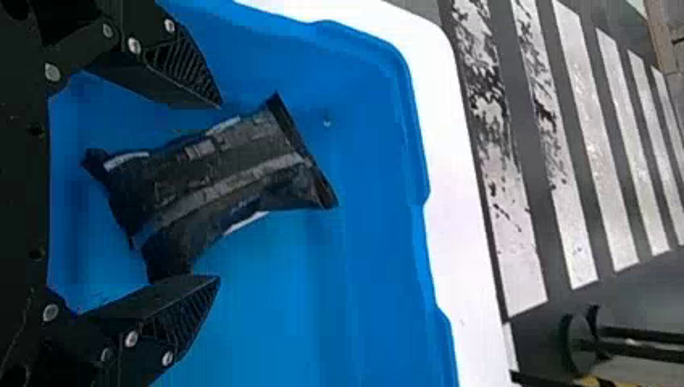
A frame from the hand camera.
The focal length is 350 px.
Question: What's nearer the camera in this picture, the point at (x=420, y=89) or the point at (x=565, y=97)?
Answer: the point at (x=420, y=89)

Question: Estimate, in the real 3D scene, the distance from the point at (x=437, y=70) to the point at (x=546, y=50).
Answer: 8.9 feet

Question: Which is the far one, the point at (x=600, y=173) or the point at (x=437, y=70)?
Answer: the point at (x=600, y=173)

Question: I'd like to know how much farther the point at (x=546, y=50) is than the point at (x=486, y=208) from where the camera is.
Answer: 2.7 feet

